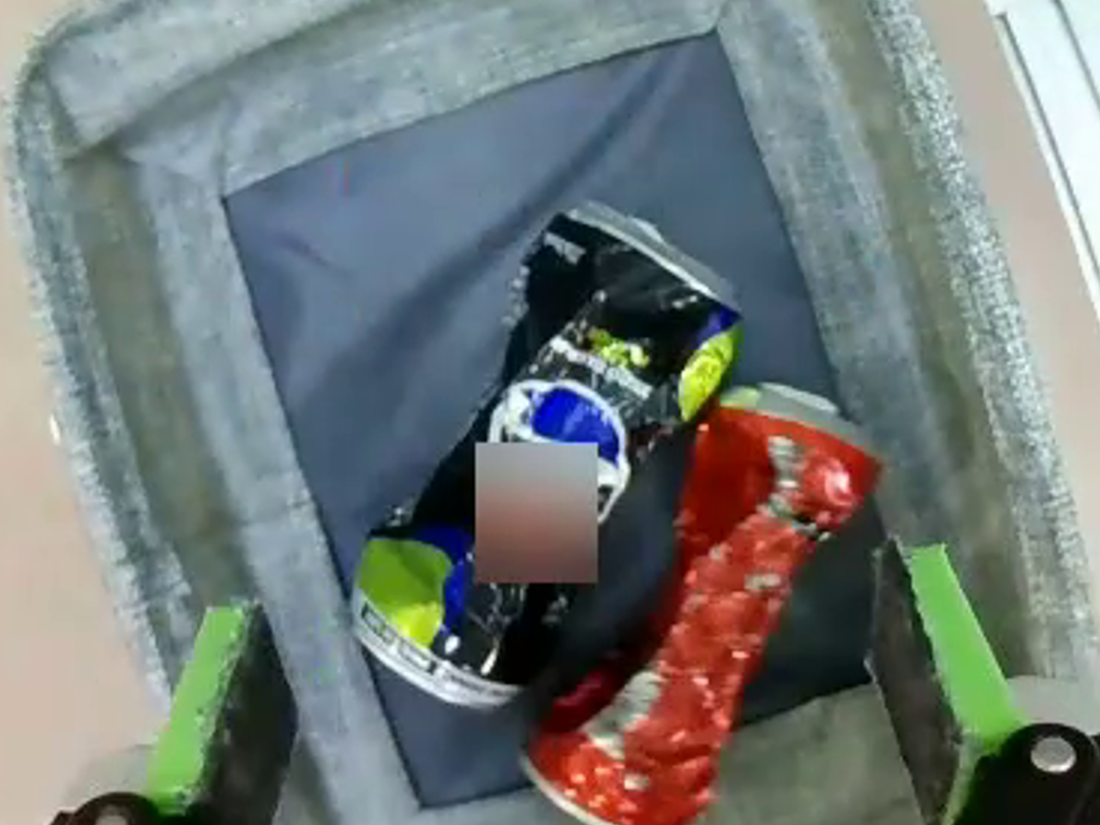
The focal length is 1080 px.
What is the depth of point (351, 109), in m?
0.317
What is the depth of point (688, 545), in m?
0.275
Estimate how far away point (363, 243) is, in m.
0.322
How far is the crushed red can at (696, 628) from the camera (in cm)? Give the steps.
Actual span ~ 12.5 cm
Opposite edges: (592, 823), (820, 399)
Span in pixels = sqrt((820 - 592)**2 + (823 - 399)**2) = 481 px
Depth = focal length * actual span / span in pixels = 1080 * 12.5 / 481 = 28.1 cm
